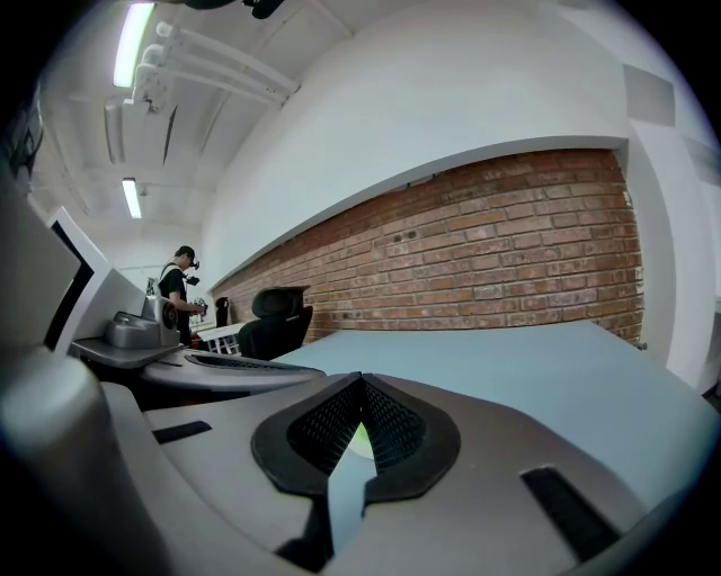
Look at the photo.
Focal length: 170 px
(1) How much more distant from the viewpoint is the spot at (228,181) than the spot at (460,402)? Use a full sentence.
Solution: With the spot at (460,402) set to zero depth, the spot at (228,181) sits at 164.8 cm.
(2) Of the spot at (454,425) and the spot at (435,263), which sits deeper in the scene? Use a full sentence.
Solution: Measured from the camera, the farther of the spot at (454,425) and the spot at (435,263) is the spot at (435,263).
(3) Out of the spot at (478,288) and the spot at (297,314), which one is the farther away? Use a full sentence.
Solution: As for the spot at (478,288) and the spot at (297,314), the farther away is the spot at (297,314).
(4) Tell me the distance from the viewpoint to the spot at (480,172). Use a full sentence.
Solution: The spot at (480,172) has a depth from the camera of 51.6 cm.
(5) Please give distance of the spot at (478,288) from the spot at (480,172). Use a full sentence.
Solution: From the spot at (478,288) to the spot at (480,172) it is 46.5 cm.
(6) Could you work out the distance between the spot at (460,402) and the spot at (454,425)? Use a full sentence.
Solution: The spot at (460,402) and the spot at (454,425) are 2.0 cm apart.
